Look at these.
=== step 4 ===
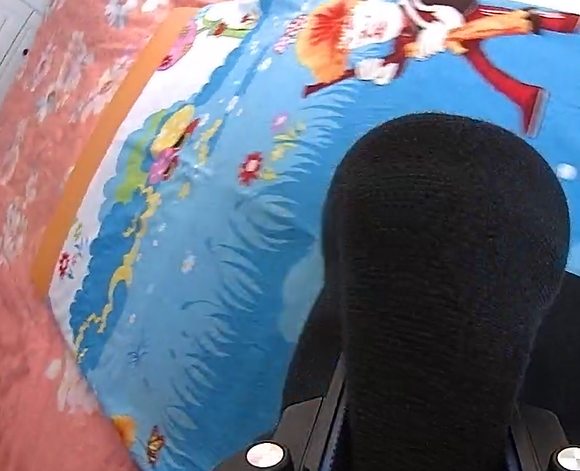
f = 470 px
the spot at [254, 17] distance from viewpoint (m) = 0.651
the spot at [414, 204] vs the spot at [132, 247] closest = spot at [414, 204]
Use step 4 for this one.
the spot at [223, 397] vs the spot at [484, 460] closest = spot at [484, 460]
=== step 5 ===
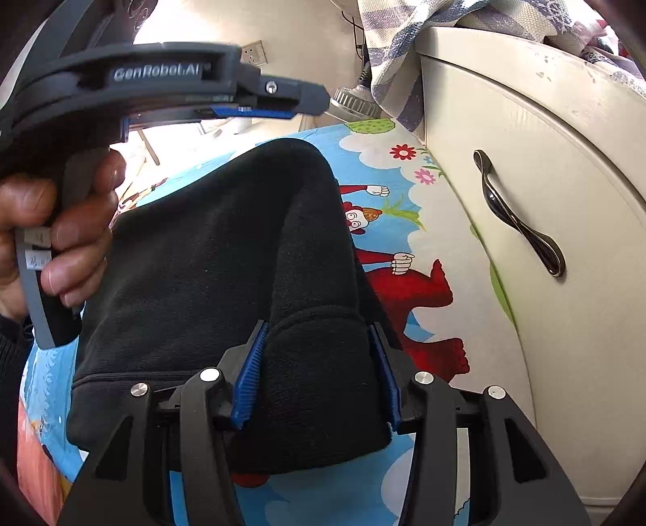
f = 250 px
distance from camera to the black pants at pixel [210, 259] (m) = 0.155
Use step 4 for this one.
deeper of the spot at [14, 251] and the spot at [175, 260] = spot at [14, 251]
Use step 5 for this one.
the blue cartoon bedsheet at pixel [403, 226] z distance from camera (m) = 0.220
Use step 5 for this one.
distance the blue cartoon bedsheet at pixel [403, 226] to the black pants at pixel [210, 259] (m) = 0.168
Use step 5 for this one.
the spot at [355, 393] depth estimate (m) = 0.077
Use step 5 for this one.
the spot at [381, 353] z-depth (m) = 0.090
